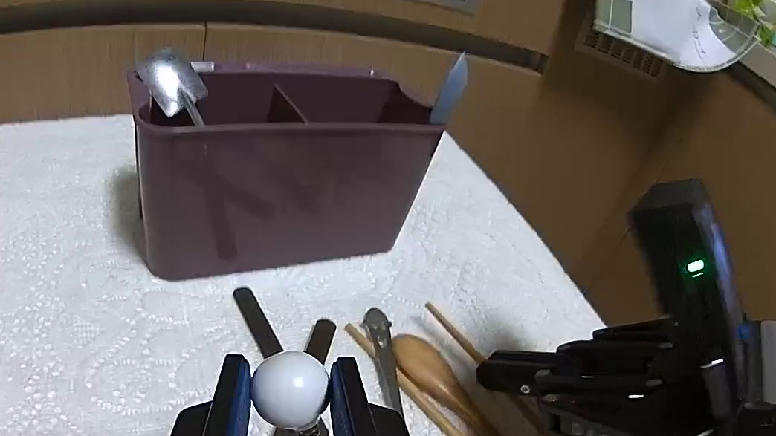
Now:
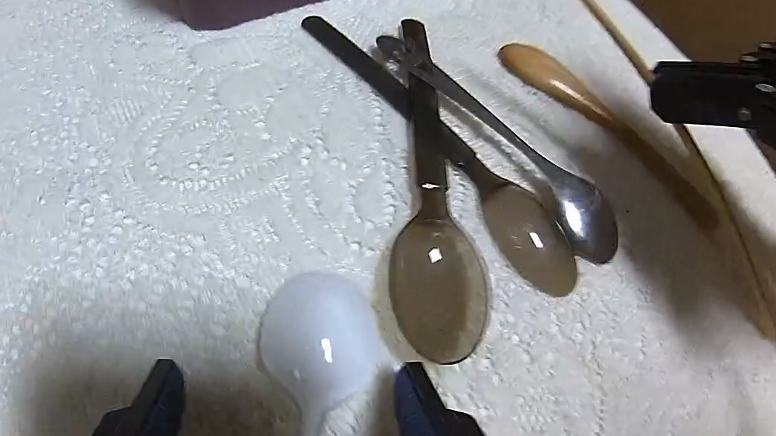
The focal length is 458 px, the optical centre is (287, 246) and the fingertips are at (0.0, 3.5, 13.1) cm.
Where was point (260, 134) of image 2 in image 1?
[169, 382]
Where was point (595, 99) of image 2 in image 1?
[463, 392]
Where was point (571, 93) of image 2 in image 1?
[441, 387]
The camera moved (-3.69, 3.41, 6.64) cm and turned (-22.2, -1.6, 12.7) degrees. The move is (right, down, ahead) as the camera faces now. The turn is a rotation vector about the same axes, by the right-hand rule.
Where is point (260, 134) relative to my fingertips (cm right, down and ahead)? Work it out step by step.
Match in image 1: (169, 382)
Lens distortion: too large to triangulate
Depth by eye ≈ 17.0 cm
Right of the camera = (x - centre x) × depth / focal length = (260 - 287) × 17.0 / 458 = -1.0 cm
Down from the camera = (y - centre y) × depth / focal length = (134 - 246) × 17.0 / 458 = -4.2 cm
From the fingertips = (right, down, depth) - fingertips = (-1.0, -4.2, 17.0) - (0.0, 3.5, 13.1) = (-1.0, -7.7, 3.9) cm
If I closed now, would that point be between the fingertips? no
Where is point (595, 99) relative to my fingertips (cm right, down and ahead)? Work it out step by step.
Match in image 1: (463, 392)
Lens distortion: too large to triangulate
Depth by eye ≈ 18.0 cm
Right of the camera ≈ 15.2 cm
Down from the camera ≈ -7.3 cm
From the fingertips = (right, down, depth) - fingertips = (15.2, -7.3, 18.0) - (0.0, 3.5, 13.1) = (15.2, -10.8, 4.9) cm
If I closed now, would that point be between the fingertips? no
